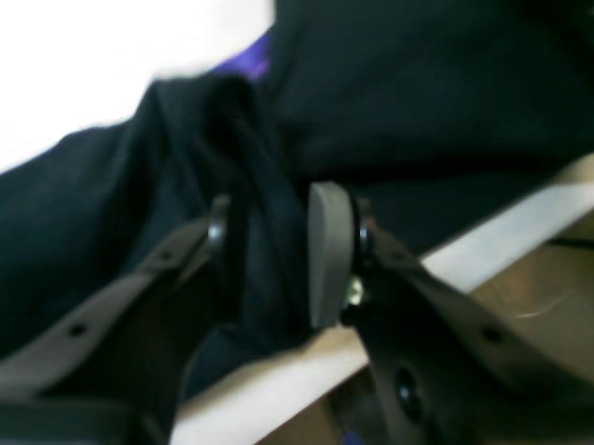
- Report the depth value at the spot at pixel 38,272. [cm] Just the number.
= 15.2
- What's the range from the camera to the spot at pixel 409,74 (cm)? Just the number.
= 17.9
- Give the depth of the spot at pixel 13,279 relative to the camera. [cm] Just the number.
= 15.0
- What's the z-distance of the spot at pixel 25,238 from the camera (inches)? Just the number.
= 6.0
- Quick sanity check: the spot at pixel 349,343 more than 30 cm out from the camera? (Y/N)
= N.
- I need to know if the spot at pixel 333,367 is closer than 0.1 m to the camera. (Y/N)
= N.
